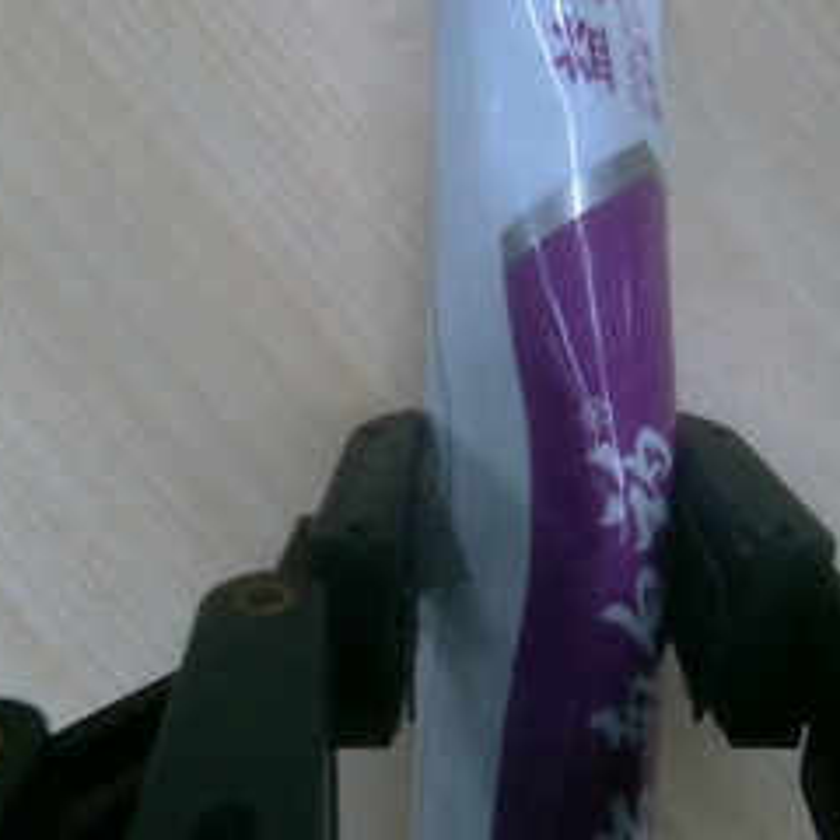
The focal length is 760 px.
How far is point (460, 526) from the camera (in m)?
0.086
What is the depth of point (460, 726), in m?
0.084
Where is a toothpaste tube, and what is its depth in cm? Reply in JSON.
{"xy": [551, 400], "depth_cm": 7.9}
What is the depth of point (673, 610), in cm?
8.3
